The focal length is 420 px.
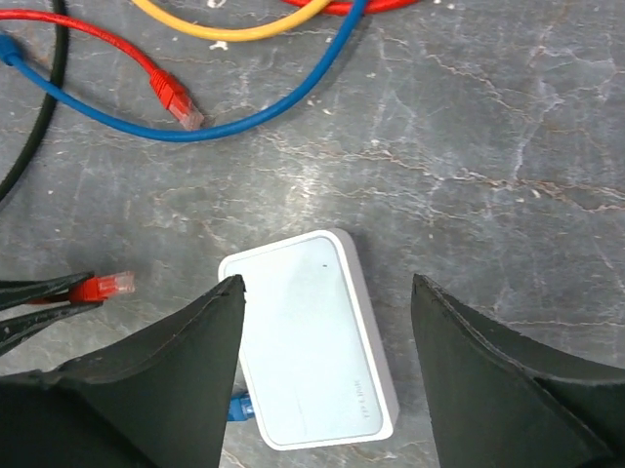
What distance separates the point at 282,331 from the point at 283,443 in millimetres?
58

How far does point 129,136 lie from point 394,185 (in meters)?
0.167

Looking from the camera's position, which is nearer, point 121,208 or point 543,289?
point 543,289

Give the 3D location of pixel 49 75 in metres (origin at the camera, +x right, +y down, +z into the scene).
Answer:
(-0.173, -0.104, 0.284)

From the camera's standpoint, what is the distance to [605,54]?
0.573 ft

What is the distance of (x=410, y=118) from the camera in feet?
0.670

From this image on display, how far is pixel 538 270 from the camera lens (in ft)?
0.618

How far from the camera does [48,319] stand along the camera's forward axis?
0.784ft

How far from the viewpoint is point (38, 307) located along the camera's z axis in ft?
0.885

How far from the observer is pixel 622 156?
0.174m

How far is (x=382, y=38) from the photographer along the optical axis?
0.679 ft

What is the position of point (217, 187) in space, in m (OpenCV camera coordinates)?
(-0.054, -0.027, 0.244)

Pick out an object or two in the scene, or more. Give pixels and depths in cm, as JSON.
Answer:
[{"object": "switch", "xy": [311, 341], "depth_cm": 20.5}]

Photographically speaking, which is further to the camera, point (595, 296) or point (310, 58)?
point (310, 58)

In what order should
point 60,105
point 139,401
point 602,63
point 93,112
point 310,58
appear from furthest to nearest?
point 60,105
point 93,112
point 310,58
point 602,63
point 139,401

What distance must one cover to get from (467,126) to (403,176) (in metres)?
0.038

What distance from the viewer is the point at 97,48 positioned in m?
0.268
